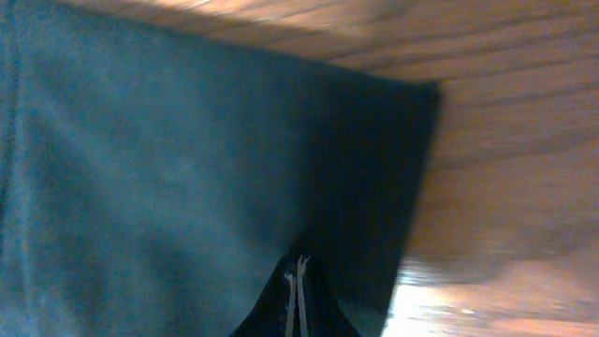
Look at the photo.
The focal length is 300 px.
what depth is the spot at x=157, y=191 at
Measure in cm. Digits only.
11.8
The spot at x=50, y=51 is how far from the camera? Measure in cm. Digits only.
12.1
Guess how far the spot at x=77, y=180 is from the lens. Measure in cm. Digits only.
13.1
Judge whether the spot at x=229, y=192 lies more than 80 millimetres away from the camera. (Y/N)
Y
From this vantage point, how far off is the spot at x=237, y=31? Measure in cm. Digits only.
10.1
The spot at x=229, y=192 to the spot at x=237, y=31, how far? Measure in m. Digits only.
0.055
